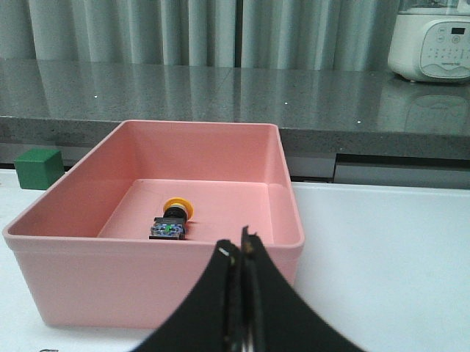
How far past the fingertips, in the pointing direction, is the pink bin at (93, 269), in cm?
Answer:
approx. 14.6 cm
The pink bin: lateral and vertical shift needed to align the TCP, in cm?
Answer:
left 11.5 cm, down 10.8 cm
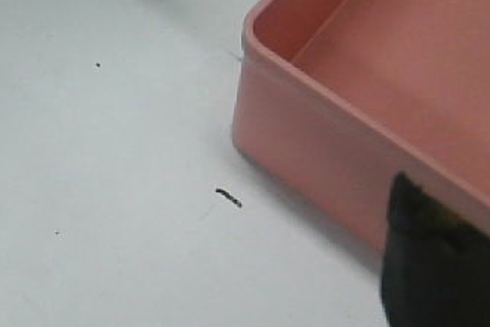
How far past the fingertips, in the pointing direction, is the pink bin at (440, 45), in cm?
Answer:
approx. 30.0 cm
